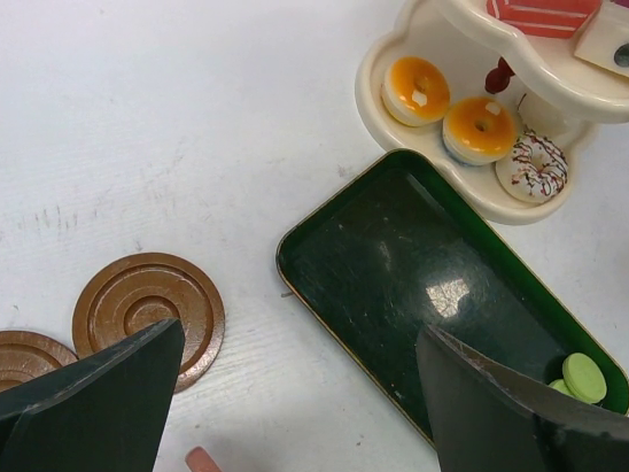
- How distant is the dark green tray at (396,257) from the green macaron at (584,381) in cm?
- 19.8 centimetres.
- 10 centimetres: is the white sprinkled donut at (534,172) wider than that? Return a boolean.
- False
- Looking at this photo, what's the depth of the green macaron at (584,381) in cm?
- 39.3 centimetres.
